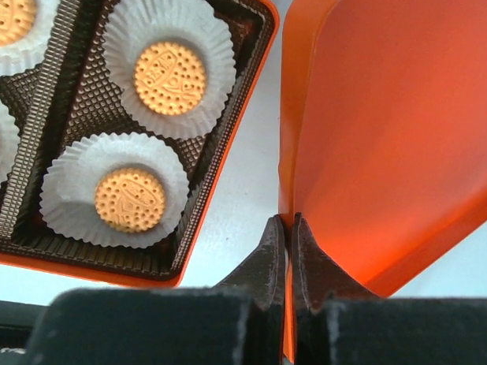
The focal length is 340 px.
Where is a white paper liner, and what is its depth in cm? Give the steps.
Pixel: (149, 20)
Edges: (107, 67), (234, 67)
Size in pixels = 234 - 107 = 127 px
Physical size ≈ 8.0 cm
Depth = focal length × physical size / size in pixels = 340 × 8.0 / 127 = 21.4 cm
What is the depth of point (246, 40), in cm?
23.1
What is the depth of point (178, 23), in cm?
22.3
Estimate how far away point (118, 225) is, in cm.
24.6
